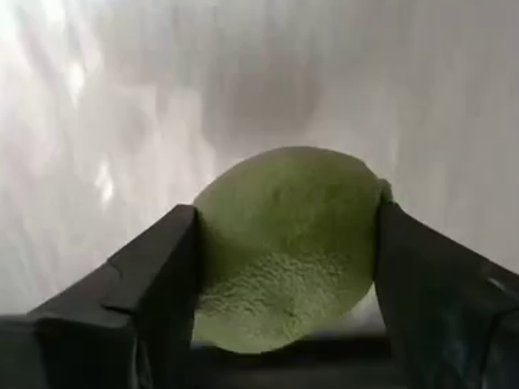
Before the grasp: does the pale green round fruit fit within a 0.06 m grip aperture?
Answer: yes
